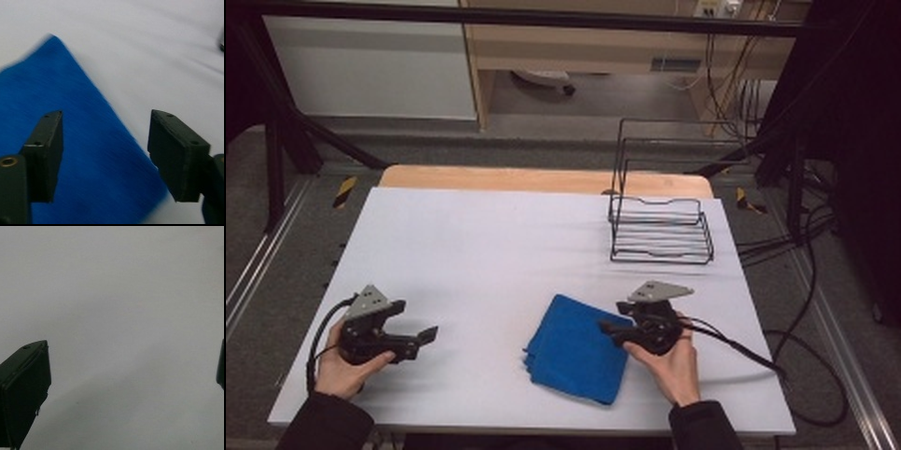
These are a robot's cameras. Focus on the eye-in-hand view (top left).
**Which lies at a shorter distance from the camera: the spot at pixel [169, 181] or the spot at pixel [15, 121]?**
spot at pixel [169, 181]

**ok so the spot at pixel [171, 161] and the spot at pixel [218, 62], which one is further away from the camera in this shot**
spot at pixel [218, 62]

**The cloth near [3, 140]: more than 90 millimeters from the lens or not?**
yes

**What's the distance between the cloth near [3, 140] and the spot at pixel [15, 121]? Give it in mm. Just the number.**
17

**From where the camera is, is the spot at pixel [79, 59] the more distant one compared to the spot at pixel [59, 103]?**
yes

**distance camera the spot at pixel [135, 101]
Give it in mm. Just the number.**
171

